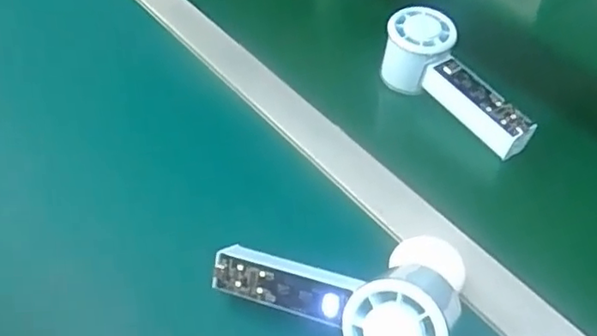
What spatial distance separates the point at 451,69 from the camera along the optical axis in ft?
1.721

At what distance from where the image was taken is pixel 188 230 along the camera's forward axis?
0.915 m

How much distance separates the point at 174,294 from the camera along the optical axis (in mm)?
947

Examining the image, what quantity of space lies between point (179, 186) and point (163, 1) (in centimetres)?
30.1

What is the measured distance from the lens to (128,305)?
3.247 ft

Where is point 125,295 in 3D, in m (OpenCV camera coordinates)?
(-0.286, 0.208, 0.994)

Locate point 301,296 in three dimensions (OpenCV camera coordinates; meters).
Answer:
(0.001, 0.079, 0.383)

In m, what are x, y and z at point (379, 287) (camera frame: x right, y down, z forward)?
(0.044, 0.066, 0.347)

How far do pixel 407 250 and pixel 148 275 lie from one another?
0.623 metres

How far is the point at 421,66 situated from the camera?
0.538 metres

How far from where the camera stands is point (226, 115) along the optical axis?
77.3 centimetres

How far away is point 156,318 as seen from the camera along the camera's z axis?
0.974 meters

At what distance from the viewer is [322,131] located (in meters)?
0.564

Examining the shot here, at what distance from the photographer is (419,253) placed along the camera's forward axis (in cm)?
43.0
